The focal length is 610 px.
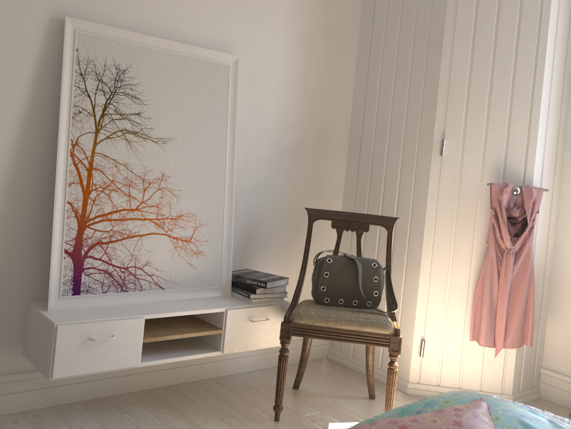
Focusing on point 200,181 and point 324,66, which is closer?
point 200,181

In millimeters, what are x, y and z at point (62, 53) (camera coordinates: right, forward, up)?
(-911, 2474, 657)

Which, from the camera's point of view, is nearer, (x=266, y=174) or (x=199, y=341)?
(x=199, y=341)

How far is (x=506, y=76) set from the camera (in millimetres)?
3027

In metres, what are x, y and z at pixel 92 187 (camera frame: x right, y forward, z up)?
(-0.79, 2.53, 0.11)

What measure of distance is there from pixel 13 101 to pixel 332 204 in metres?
1.80

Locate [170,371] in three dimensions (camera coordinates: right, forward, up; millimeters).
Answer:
(-545, 2985, -738)

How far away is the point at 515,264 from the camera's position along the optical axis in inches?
120

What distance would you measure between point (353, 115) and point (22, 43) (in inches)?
72.4

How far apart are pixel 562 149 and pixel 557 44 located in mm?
552

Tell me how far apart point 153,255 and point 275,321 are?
25.9 inches

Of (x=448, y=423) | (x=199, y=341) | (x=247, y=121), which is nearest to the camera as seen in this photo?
(x=448, y=423)

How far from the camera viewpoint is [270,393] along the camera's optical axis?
3.01 metres

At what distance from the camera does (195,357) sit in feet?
8.82

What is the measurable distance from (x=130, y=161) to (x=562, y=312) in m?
2.32

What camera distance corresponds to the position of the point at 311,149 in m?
3.39

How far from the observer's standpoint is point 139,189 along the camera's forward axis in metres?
2.66

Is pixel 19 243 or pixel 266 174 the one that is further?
pixel 266 174

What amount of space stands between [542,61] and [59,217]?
93.9 inches

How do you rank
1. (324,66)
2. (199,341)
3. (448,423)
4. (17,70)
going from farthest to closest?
(324,66), (199,341), (17,70), (448,423)

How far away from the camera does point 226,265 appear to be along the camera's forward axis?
2957mm

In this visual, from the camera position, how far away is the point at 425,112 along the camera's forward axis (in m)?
3.13

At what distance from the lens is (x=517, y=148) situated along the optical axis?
305 cm
